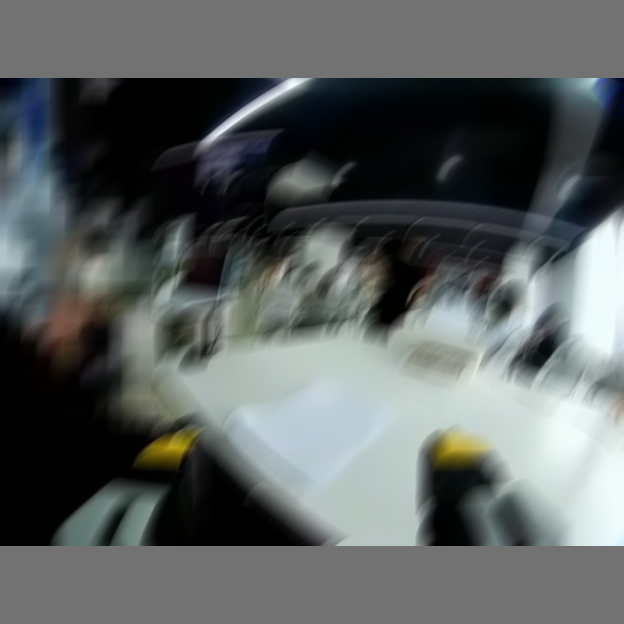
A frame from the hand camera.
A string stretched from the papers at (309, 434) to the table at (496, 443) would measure 420 millimeters.
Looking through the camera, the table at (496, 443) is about 360 millimeters away.
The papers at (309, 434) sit 405 millimeters from the camera.
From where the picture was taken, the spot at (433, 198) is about 3580 millimeters away.
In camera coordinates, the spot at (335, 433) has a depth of 417 millimeters.
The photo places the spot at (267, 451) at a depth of 338 millimeters.
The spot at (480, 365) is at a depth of 781 millimeters.
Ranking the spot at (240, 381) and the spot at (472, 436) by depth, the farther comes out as the spot at (240, 381).
